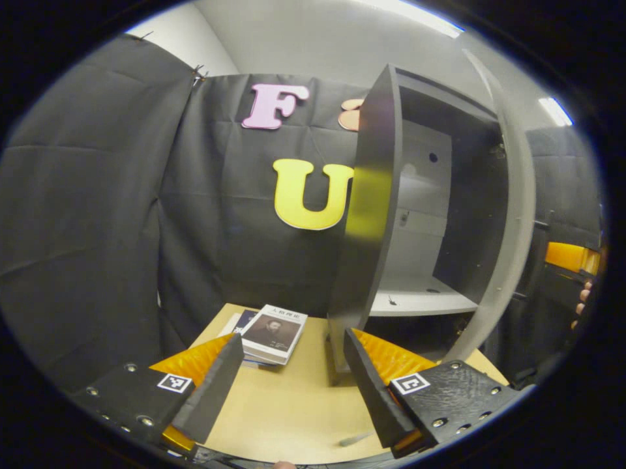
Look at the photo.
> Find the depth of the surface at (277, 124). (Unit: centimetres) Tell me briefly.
Looking through the camera, the surface at (277, 124) is about 79.0 cm away.
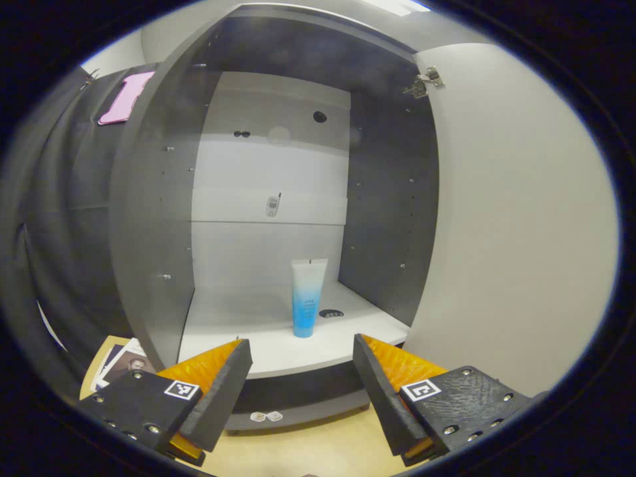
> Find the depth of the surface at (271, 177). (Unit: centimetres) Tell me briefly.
Looking through the camera, the surface at (271, 177) is about 47.5 cm away.
